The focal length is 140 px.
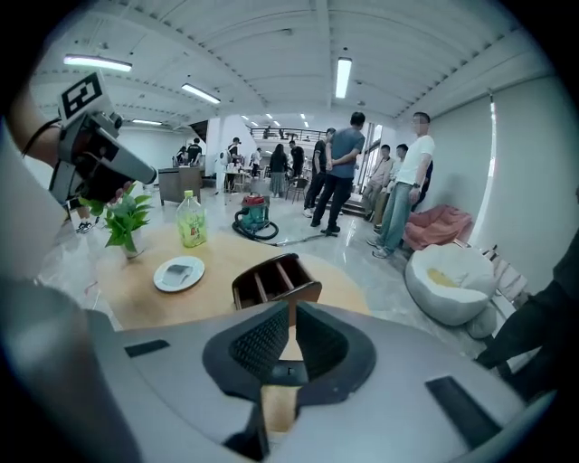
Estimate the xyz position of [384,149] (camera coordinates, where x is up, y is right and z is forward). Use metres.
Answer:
(1.796, 2.005, 2.313)

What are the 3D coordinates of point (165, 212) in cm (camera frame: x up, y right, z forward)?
(39.3, -231.2, 196.3)

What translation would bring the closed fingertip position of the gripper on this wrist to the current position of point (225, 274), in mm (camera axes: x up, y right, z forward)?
(-70, -189, 270)

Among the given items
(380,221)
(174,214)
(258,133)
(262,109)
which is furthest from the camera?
(258,133)

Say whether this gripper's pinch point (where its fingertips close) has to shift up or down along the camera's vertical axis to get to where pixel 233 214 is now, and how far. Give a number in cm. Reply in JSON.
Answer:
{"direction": "up", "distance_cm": 37.7}

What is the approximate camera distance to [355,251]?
1.590 meters

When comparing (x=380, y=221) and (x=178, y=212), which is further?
(x=380, y=221)

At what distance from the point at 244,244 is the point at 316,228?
1680mm

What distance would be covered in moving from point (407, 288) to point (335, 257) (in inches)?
31.33

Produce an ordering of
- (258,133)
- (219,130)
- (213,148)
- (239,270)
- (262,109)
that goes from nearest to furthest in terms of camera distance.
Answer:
(239,270) → (262,109) → (219,130) → (213,148) → (258,133)

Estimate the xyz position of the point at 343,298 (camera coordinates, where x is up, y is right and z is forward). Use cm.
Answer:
(-18.6, 14.8, 35.2)

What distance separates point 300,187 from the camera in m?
3.448

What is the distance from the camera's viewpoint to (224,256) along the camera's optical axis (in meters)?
0.453

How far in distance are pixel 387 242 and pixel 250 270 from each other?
179.6cm

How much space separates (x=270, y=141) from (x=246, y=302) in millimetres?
6611

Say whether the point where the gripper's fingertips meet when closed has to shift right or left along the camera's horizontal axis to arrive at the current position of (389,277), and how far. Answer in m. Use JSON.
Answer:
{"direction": "right", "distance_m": 1.004}

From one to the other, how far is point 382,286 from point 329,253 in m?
0.630

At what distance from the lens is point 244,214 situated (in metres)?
1.618

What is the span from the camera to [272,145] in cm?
536.6

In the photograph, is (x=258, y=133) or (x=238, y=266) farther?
(x=258, y=133)

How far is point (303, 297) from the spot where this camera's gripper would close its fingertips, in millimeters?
139

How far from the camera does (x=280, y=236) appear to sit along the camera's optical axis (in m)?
1.706

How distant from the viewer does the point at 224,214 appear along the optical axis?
7.272 feet

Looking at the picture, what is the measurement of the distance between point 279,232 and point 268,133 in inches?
218.46

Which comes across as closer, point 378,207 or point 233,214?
point 233,214

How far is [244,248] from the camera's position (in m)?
0.519

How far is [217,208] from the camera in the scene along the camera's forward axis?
247.4 centimetres
